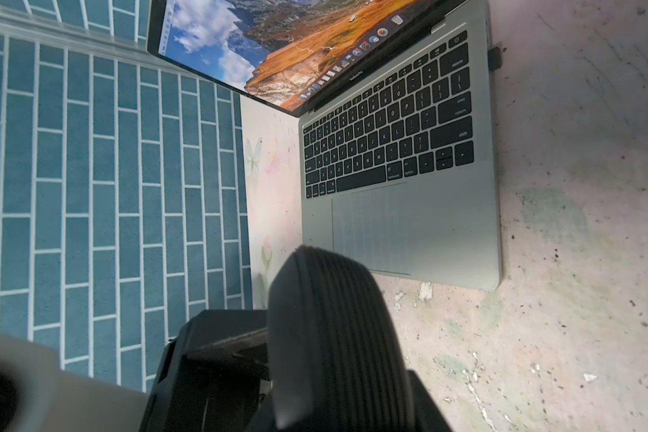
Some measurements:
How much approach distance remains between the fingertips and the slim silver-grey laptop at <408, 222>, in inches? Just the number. 7.8
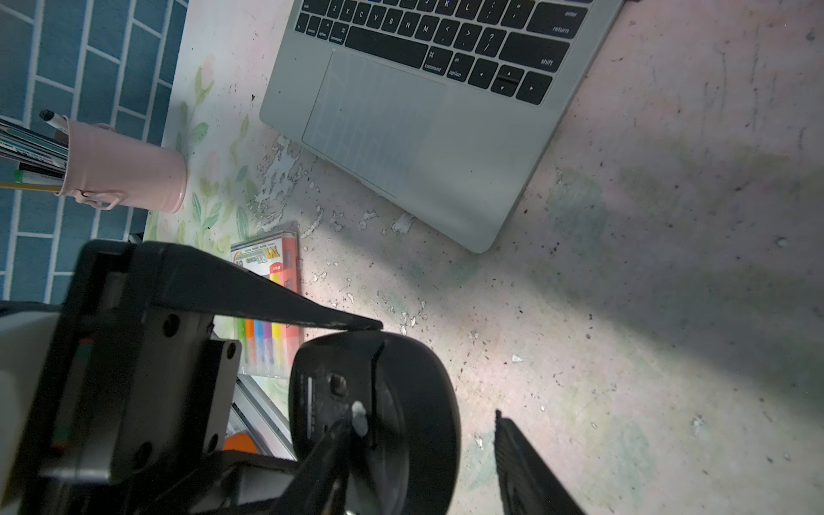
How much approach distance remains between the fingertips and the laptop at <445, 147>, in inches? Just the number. 6.5
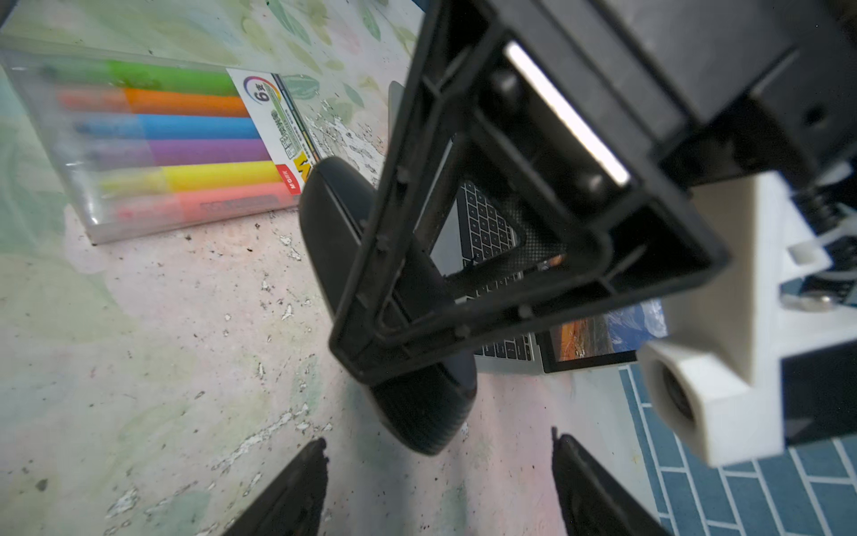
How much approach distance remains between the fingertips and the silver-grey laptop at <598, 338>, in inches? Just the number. 8.0
